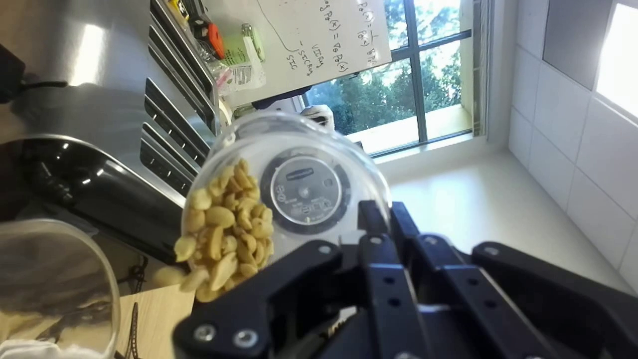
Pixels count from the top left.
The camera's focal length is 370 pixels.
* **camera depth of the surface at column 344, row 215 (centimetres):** 19.1
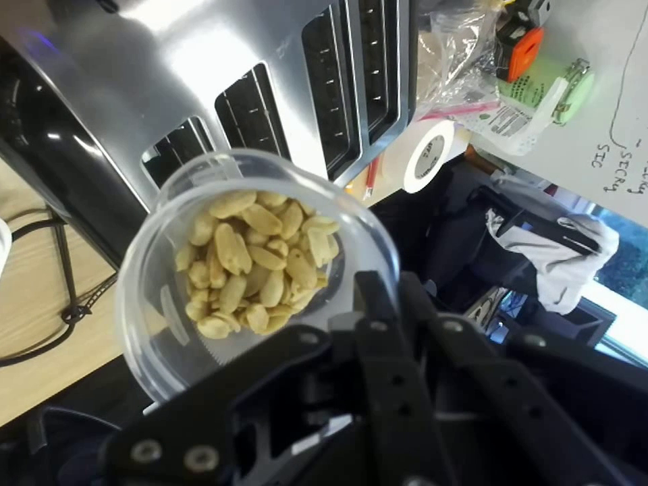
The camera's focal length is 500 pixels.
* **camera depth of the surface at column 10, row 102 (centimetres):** 21.0
